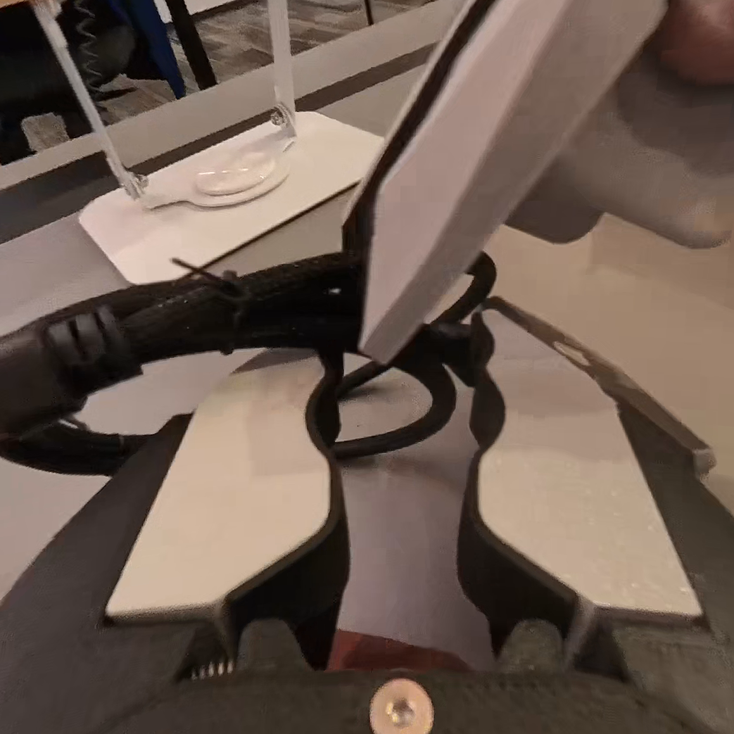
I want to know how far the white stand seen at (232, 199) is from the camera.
About 0.382 m.
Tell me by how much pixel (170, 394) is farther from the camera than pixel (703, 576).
About 0.205 m.
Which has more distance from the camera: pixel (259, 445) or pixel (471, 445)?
Pixel (471, 445).
